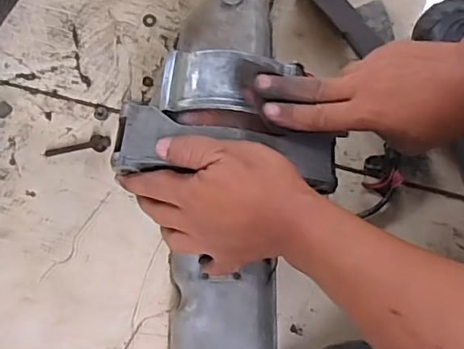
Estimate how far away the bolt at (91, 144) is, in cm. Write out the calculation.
Opposite edges: (45, 151), (111, 145)
Real size ≈ 7.9 cm
Size in pixels = √((111 - 45)² + (151 - 145)²) = 66 px
Focal length ≈ 540 px
Depth = focal length · real size / size in pixels = 540 · 7.9 / 66 = 64.6 cm
